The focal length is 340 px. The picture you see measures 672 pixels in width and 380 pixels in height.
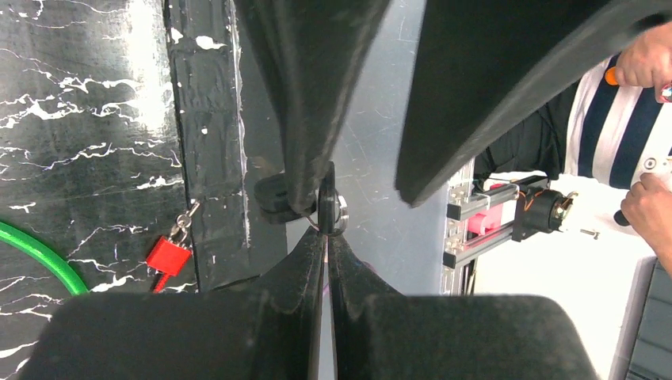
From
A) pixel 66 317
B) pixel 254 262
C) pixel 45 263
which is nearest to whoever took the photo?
pixel 66 317

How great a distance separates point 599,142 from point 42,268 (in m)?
1.026

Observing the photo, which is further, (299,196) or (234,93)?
(234,93)

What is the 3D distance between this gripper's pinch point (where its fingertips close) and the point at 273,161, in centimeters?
29.1

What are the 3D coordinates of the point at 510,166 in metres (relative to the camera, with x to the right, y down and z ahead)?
(0.474, -0.070, 0.892)

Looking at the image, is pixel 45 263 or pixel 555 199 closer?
pixel 45 263

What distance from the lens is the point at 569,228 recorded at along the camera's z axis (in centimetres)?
81.3

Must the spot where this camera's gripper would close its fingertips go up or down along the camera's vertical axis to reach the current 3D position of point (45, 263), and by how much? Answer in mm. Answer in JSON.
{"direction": "down", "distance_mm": 43}

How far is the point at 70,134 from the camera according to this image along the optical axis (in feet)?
0.972

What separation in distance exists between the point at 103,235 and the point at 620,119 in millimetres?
980

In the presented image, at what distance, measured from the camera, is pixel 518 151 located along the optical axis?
0.877 meters

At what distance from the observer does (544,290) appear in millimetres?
1983

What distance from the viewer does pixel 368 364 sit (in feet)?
0.120

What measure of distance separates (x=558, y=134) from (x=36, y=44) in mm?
970

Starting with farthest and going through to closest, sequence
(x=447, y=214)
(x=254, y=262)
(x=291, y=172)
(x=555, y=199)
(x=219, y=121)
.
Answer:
1. (x=555, y=199)
2. (x=447, y=214)
3. (x=254, y=262)
4. (x=219, y=121)
5. (x=291, y=172)

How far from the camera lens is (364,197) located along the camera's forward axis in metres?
0.543

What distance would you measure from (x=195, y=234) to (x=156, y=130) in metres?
0.121

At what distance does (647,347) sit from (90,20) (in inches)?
93.12

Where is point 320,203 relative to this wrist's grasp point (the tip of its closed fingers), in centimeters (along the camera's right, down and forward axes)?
(-0.1, -1.4, -2.6)

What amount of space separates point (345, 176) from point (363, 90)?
127mm

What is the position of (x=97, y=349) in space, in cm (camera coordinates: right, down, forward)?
(-2.1, 1.4, 3.1)

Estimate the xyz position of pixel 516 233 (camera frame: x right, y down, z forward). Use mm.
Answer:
(474, 103, 865)

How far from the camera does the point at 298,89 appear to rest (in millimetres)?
67

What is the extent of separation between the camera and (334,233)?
0.130 metres

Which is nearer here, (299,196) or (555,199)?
(299,196)

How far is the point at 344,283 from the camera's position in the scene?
8.4cm

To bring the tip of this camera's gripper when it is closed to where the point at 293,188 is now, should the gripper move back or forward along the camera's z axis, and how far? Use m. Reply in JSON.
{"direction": "back", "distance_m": 0.050}
